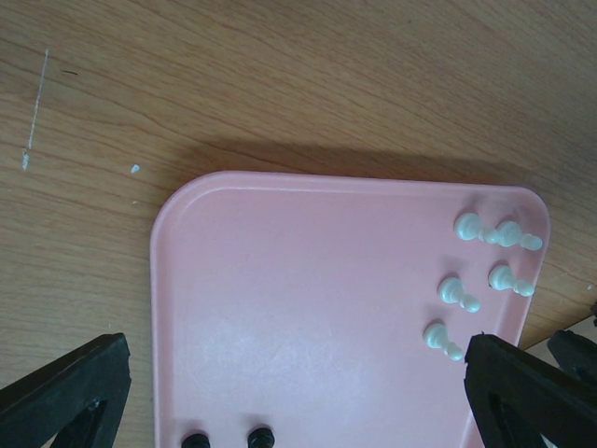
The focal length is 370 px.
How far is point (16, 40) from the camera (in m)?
0.13
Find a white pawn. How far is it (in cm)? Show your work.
Pixel: (451, 289)
Edge pixels: (443, 280), (471, 312)
Size in pixels = √((471 − 443)² + (312 − 280)²) = 43 px
Real size ≈ 2.3 cm
Depth = focal length × real size / size in pixels = 370 × 2.3 / 43 = 19.8 cm
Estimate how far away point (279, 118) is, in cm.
16.5
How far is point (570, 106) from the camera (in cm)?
20.8
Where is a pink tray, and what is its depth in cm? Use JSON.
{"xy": [295, 301], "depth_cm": 19.3}
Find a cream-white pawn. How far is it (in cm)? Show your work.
Pixel: (436, 338)
Edge pixels: (429, 326), (454, 360)
Size in pixels = √((454 − 429)² + (360 − 326)²) = 42 px
Real size ≈ 2.3 cm
Depth = focal length × real size / size in pixels = 370 × 2.3 / 42 = 20.3 cm
